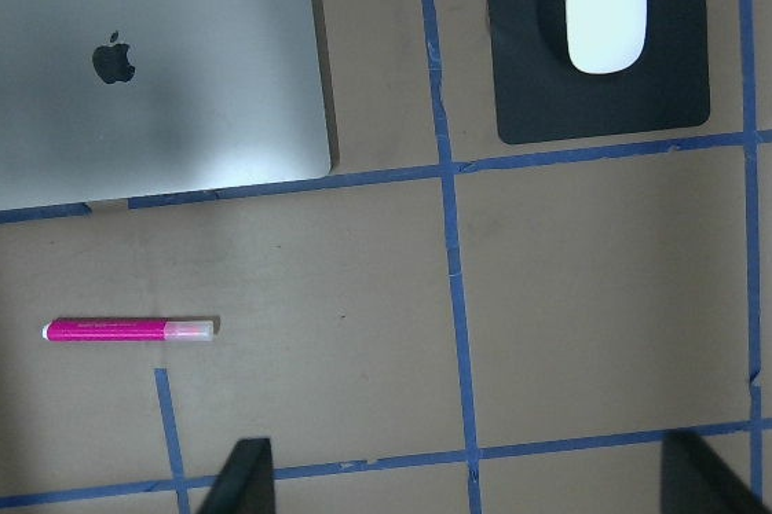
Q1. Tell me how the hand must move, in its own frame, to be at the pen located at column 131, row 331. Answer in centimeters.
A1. Shift 23.9 cm left, 6.4 cm down and 34.2 cm forward.

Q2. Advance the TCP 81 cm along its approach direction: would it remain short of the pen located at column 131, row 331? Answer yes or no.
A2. no

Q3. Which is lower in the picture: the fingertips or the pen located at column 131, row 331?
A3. In the picture, the fingertips appear lower than the pen located at column 131, row 331.

